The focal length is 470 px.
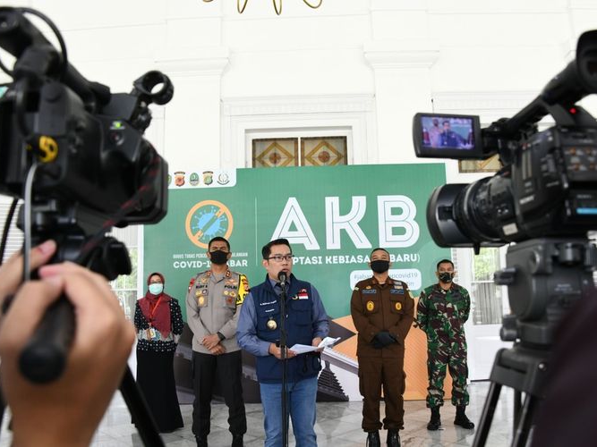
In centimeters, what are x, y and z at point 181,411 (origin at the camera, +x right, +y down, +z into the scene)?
(-130, 208, 526)

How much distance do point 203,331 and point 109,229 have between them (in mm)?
3738

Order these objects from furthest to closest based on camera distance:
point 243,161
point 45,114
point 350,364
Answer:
point 243,161 > point 350,364 > point 45,114

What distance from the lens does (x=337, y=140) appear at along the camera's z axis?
6750 millimetres

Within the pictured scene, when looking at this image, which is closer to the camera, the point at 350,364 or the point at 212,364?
the point at 212,364

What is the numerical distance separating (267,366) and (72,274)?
295cm

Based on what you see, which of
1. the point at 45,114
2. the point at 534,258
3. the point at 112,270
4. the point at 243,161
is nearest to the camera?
the point at 45,114

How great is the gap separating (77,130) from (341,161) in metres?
6.06

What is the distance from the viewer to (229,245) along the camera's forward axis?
5085 mm

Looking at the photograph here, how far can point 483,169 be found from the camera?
6.60 m

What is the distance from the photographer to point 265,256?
3.68 metres

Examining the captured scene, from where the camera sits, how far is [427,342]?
491cm

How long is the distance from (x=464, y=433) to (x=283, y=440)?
1917 mm

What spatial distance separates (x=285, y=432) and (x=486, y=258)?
4424 mm

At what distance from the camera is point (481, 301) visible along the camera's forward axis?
246 inches

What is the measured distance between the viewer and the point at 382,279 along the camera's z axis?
4.42 metres

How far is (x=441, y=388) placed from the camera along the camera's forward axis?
173 inches

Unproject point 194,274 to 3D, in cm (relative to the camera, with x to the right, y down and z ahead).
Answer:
(-120, 60, 552)

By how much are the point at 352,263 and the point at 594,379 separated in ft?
17.0

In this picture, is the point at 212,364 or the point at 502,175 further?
the point at 212,364

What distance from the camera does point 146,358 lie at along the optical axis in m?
4.62

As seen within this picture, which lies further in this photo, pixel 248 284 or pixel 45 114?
pixel 248 284

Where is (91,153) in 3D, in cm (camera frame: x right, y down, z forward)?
(-36, -12, 83)
